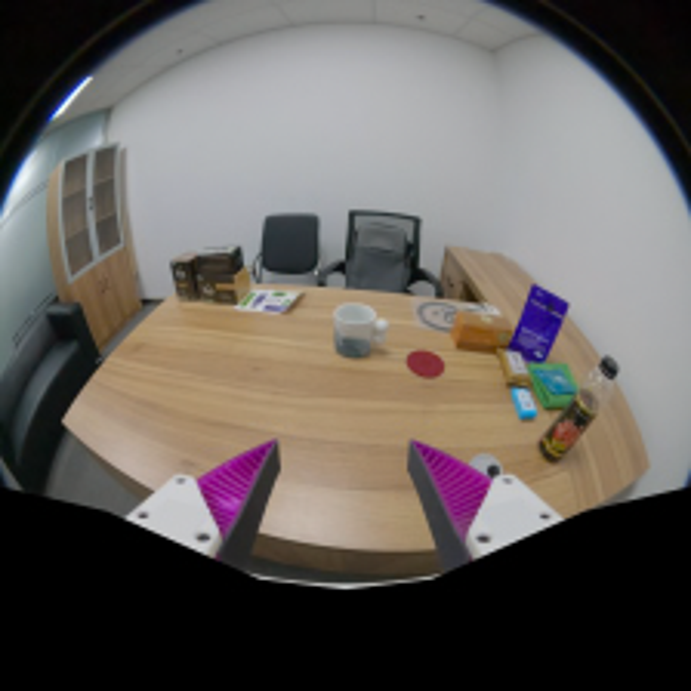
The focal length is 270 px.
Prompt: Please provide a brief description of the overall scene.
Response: A wooden table stands in a white-walled room, with chairs behind it and a glass-doored cabinet to the left. A mug and a flat red disc are near the middle of the table, while a bottle and several colourful packages are gathered on the right and dark boxes stand at the far left. Two gripper fingers with magenta inner surfaces extend into view from the bottom.

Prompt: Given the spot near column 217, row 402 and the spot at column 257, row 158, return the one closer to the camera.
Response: the spot near column 217, row 402

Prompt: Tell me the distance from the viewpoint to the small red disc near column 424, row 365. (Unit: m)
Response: around 0.59m

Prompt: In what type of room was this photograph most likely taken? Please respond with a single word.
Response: Office

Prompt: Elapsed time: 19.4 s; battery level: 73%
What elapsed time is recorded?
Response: 19.4 seconds

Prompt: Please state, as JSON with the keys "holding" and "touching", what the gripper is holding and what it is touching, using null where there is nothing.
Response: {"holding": null, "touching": null}

